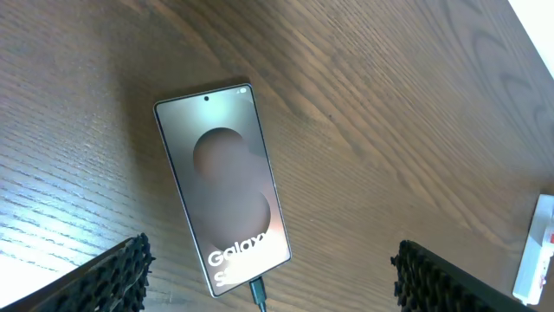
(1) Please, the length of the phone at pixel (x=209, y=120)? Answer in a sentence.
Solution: From one end to the other, the phone at pixel (x=209, y=120) is roughly 6.2 inches.
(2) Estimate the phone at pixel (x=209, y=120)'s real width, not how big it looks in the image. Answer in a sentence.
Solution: To grasp the phone at pixel (x=209, y=120), the gripper must open about 3.0 inches.
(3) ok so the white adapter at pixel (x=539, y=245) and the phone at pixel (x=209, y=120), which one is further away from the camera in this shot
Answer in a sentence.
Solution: Ranking the white adapter at pixel (x=539, y=245) and the phone at pixel (x=209, y=120) by depth, the farther comes out as the white adapter.
